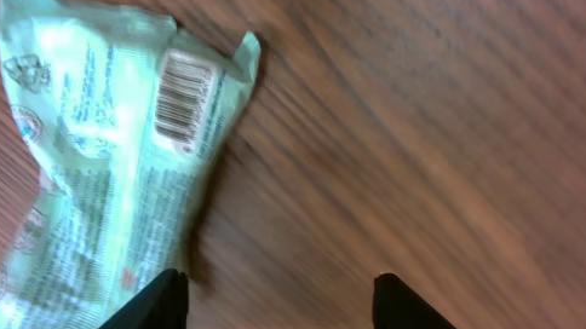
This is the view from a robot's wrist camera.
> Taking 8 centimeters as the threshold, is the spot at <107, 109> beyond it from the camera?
yes
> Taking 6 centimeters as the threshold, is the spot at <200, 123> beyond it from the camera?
yes
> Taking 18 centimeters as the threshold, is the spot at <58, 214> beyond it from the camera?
no
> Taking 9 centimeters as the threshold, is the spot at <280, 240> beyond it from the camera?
yes
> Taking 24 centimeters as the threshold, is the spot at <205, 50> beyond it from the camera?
no
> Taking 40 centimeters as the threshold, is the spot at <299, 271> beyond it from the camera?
no
